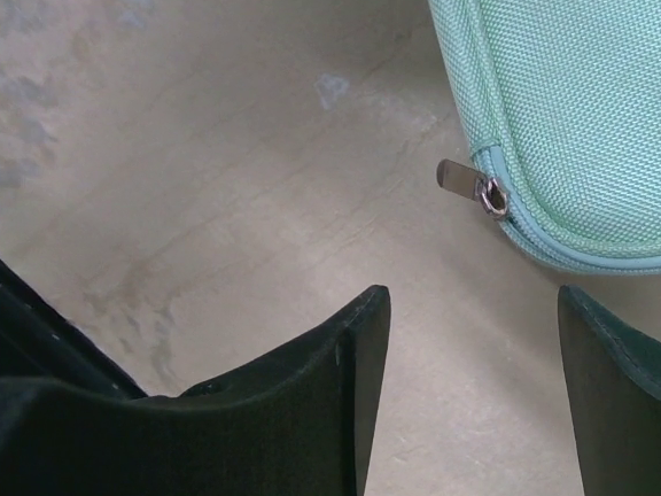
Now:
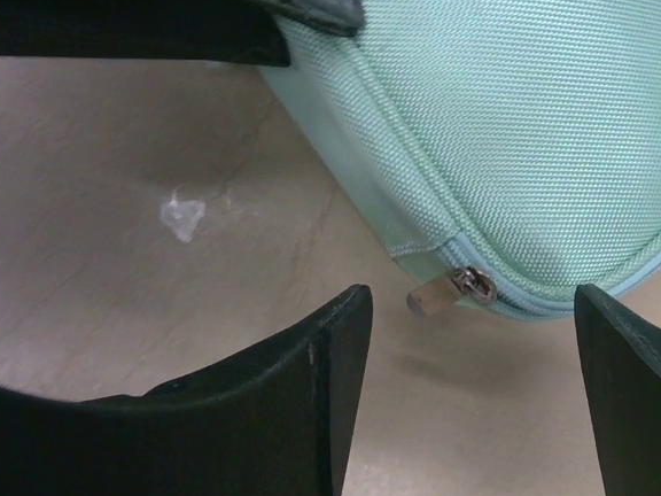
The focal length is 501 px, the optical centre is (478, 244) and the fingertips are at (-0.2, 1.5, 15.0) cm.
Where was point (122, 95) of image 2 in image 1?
out of view
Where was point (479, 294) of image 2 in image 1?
[490, 207]
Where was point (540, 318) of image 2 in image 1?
[545, 257]
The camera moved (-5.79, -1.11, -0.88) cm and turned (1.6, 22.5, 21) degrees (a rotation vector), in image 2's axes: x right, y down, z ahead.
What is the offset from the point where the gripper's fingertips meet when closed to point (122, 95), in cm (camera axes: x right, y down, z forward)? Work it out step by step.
Same point in image 1: out of view, so can't triangulate
Depth ≈ 19.7 cm
Right of the camera ≈ -14.3 cm
Down from the camera ≈ -5.9 cm
Offset = (right, down, depth) - fingertips = (-14.3, -5.9, 19.7) - (-0.2, 1.5, 15.0) = (-14.1, -7.4, 4.7) cm
If I closed now, would that point be between the fingertips? no
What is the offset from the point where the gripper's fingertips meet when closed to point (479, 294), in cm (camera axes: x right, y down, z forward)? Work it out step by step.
Same point in image 1: (490, 207)
Lens distortion: small
With the camera's turn undone = (490, 207) rotated by (-1.6, -22.5, -21) degrees = (276, 255)
Disparity in x = 276 - 479 = -203 px
Pixels from centre = 276 - 478 = -202 px
Depth = (focal length · move right - pixels from centre · move ahead) / disparity = (501 · (-5.79) - (-202) · (-0.88)) / (-203) = (-2900.79 - 177.76) / (-203) = -3078.55 / (-203) = 15.2 cm
Right of the camera = (x - centre x) · depth / focal length = (479 - 478) · 15.2 / 501 = 0.0 cm
Down from the camera = (y - centre y) · depth / focal length = (294 - 244) · 15.2 / 501 = 1.5 cm
Offset = (right, down, depth) - fingertips = (0.0, 1.5, 15.2) - (-0.2, 1.5, 15.0) = (0.2, 0.0, 0.2) cm
If I closed now, would that point be between the fingertips? yes
